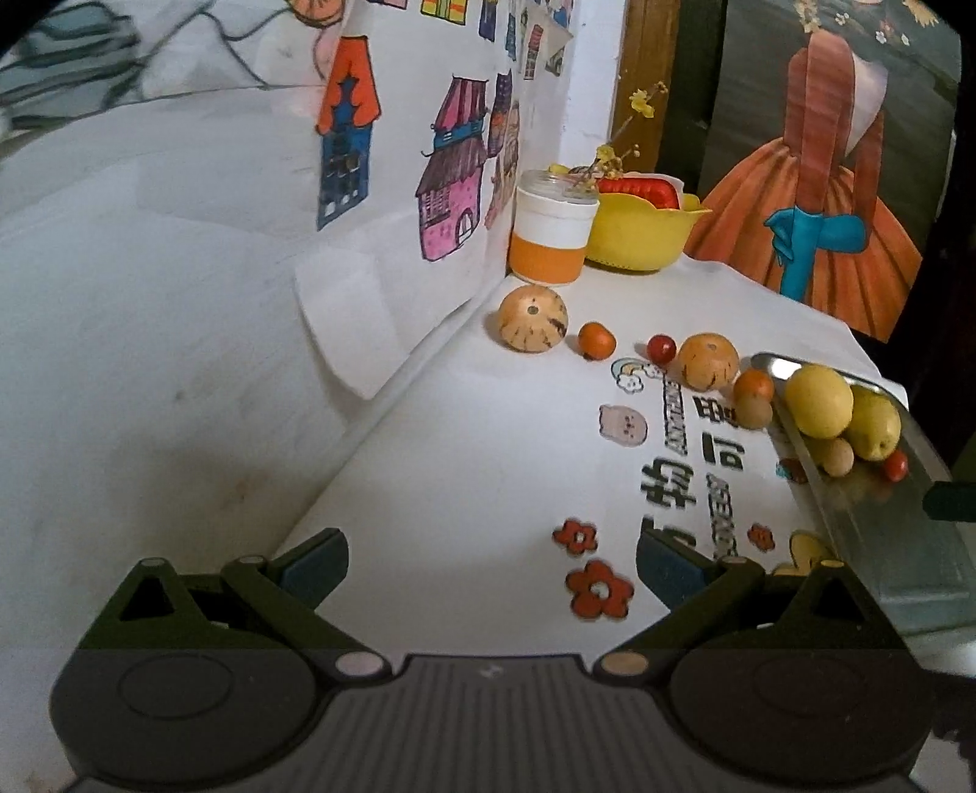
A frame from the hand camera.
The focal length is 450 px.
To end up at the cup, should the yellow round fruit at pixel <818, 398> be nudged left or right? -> left
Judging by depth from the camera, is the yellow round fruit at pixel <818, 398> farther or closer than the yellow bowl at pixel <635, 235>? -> closer
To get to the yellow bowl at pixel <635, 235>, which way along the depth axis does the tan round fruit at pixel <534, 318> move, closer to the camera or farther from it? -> farther
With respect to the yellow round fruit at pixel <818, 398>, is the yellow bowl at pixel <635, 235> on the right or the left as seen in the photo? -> left
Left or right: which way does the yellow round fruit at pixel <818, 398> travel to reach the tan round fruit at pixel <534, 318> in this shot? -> left
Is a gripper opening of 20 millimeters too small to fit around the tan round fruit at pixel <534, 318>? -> yes
